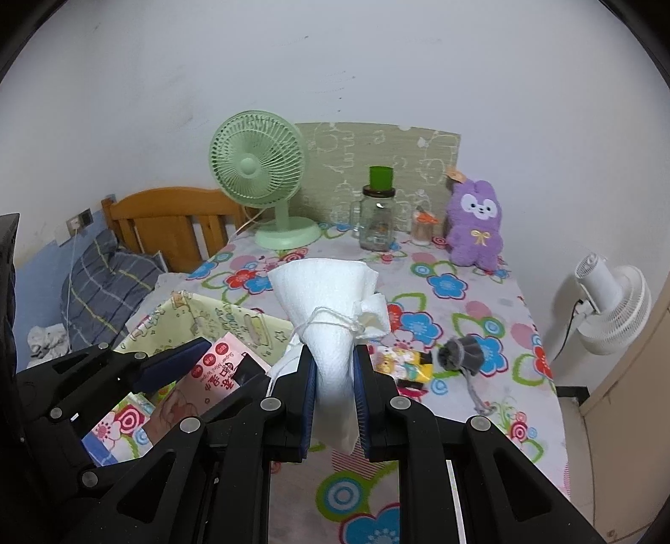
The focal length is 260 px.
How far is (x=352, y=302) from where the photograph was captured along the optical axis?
0.375 ft

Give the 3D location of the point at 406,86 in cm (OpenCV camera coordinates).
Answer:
(17.0, -44.8, 49.6)

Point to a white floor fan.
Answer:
(610, 306)

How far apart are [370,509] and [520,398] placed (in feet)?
0.784

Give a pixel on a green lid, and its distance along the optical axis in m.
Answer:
(381,179), 0.516 m

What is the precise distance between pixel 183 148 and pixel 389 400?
960 millimetres

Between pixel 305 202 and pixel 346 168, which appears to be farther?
pixel 305 202

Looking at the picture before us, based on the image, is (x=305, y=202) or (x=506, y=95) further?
(x=305, y=202)

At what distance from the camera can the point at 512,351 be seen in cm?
32.5

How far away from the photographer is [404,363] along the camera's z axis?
0.984 ft

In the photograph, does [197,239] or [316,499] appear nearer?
[316,499]

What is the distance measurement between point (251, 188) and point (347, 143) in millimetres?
282

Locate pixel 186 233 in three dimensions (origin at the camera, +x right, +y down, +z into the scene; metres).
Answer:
(-0.560, -0.152, 0.871)

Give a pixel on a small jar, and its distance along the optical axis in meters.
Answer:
[422,228], 0.592 meters

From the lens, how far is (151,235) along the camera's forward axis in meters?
0.927

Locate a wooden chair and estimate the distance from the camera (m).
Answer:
[169,221], 0.859 m

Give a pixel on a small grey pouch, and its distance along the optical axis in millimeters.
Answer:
[460, 355], 290 millimeters

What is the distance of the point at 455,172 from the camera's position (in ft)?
1.858

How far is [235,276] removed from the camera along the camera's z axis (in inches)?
20.20

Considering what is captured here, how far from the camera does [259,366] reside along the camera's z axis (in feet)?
0.453

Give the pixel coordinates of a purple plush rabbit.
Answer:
[475, 226]

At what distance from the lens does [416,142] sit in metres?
0.567

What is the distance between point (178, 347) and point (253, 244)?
0.533m
